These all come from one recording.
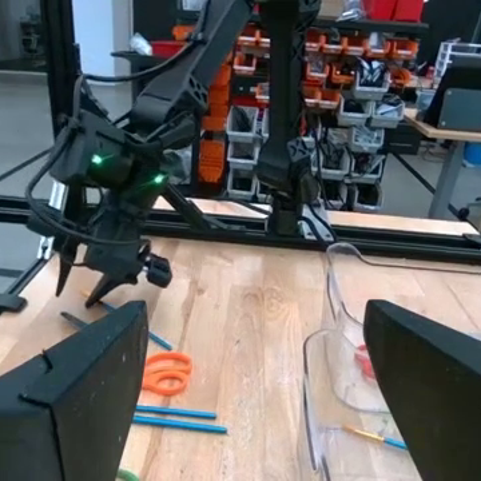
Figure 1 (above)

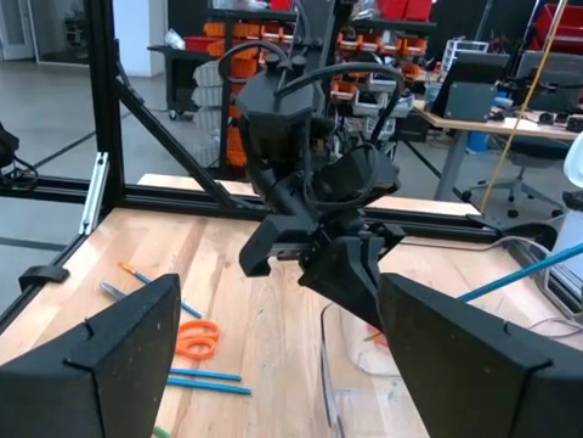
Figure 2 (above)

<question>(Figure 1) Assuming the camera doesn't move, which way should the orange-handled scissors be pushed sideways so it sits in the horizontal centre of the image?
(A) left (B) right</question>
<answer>(B) right</answer>
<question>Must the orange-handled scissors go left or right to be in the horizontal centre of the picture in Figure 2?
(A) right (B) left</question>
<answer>(A) right</answer>
